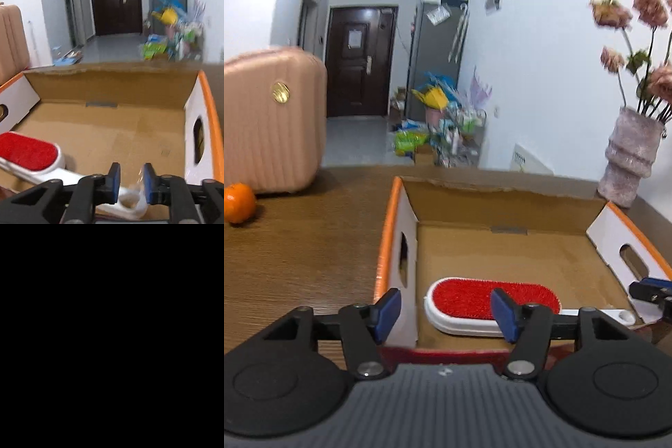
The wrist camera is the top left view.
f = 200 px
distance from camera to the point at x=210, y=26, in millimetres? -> 1409
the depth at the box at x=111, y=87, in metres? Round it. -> 0.31
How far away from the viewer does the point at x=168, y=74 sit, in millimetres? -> 267
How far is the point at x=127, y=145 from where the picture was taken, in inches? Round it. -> 10
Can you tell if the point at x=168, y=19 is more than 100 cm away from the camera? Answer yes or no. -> yes
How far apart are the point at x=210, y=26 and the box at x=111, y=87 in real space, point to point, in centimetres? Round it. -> 155
